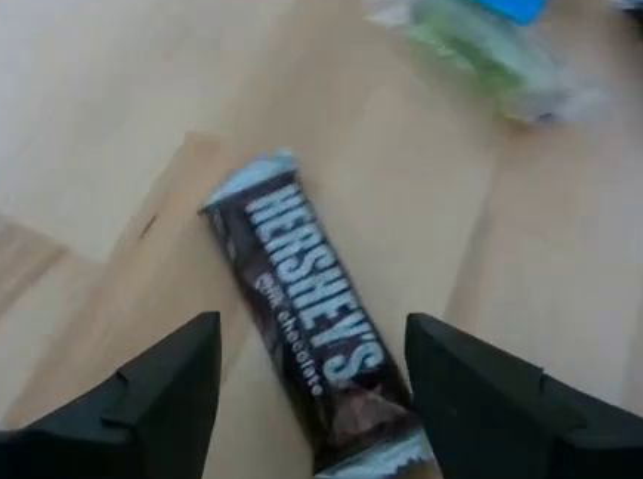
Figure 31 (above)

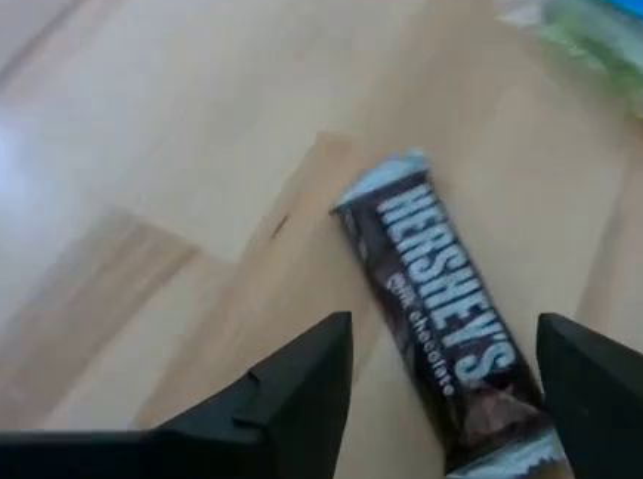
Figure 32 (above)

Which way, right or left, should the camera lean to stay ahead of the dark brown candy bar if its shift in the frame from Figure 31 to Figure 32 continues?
Right

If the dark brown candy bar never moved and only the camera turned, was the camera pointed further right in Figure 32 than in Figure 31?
No

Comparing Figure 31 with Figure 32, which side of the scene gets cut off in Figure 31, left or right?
Left

